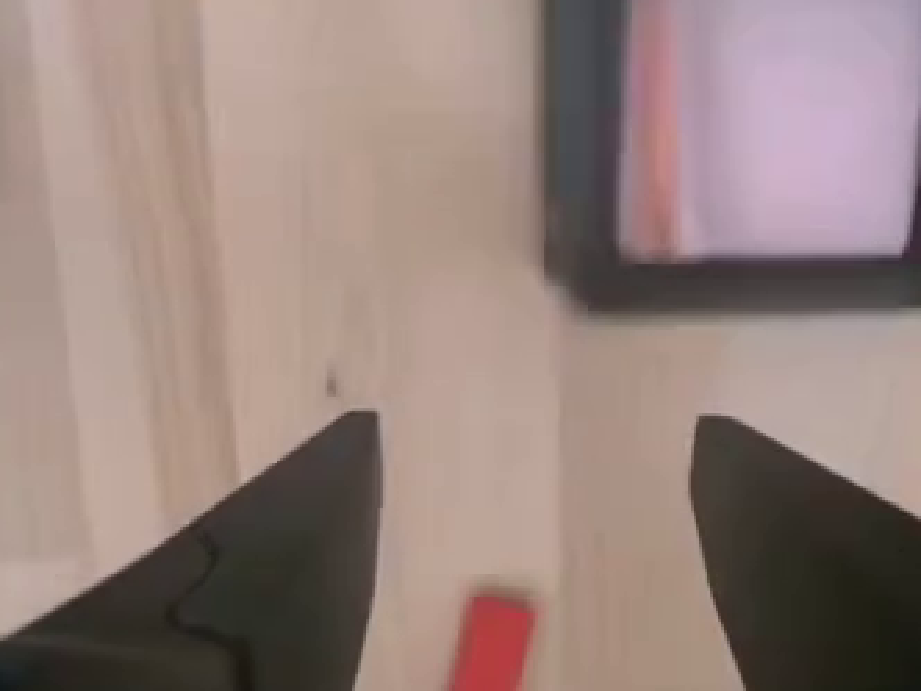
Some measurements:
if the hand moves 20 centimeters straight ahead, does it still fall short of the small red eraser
no
